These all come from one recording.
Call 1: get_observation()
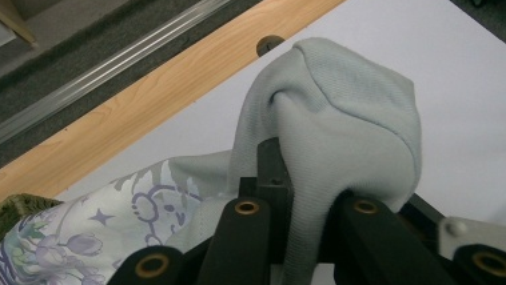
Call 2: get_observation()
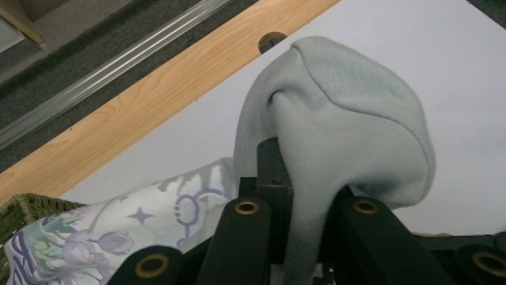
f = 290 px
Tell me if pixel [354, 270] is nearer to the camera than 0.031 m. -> no
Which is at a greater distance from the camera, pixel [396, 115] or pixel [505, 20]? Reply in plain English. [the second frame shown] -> That's pixel [505, 20].
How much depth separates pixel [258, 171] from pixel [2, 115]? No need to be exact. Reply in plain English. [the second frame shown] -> I'd say 1.06 m.
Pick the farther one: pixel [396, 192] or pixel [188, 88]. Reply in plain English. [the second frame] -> Pixel [188, 88] is farther.
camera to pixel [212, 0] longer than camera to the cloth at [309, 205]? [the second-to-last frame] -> yes
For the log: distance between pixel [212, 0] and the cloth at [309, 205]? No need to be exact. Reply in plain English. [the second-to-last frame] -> I get 1.27 m.
